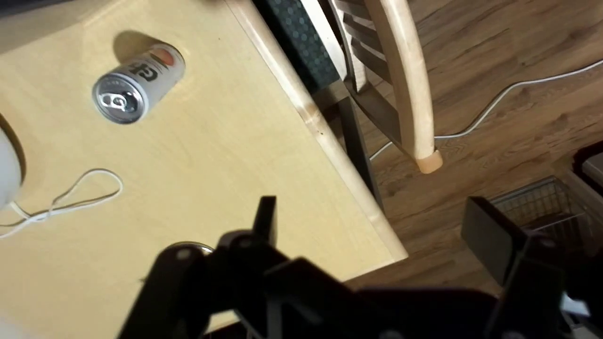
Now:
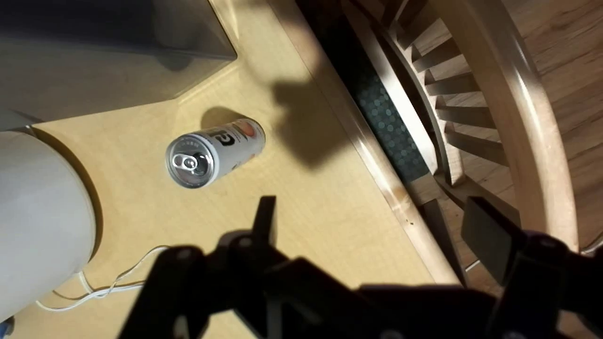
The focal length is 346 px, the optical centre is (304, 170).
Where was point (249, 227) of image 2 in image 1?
[180, 145]
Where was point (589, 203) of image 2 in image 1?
[469, 93]
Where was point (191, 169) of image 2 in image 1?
[121, 107]
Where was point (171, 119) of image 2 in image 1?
[78, 44]
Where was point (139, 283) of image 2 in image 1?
[80, 205]
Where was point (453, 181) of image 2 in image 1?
[358, 89]
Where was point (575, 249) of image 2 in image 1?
[431, 148]
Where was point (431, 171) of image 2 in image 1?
[341, 77]
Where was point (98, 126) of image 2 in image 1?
out of view
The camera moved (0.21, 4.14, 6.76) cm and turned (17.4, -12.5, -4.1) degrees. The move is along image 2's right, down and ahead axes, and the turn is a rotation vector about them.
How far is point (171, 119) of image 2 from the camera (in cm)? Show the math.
In image 1: (78, 44)
Lens distortion: small
Corrected for the turn = (78, 44) rotated by (-17.4, 12.5, 4.1) degrees = (188, 150)
Shift in y = 150 - 119 = 31 px
Pixels from centre = 150 - 170 = -20 px
Depth = (focal length · move down - pixels from centre · move ahead) / shift = (346 · 4.14 - (-20) · 6.76) / 31 = (1432.44 - (-135.2)) / 31 = 1567.64 / 31 = 50.6 cm
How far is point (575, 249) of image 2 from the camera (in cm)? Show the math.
In image 1: (431, 148)
Lens distortion: small
Corrected for the turn = (431, 148) rotated by (-17.4, 12.5, 4.1) degrees = (530, 273)
Shift in x = 530 - 575 = -45 px
Pixels from centre = 530 - 304 = 226 px
Depth = (focal length · move right - pixels from centre · move ahead) / shift = (346 · 0.21 - 226 · 6.76) / (-45) = (72.66 - 1527.76) / (-45) = -1455.1 / (-45) = 32.3 cm
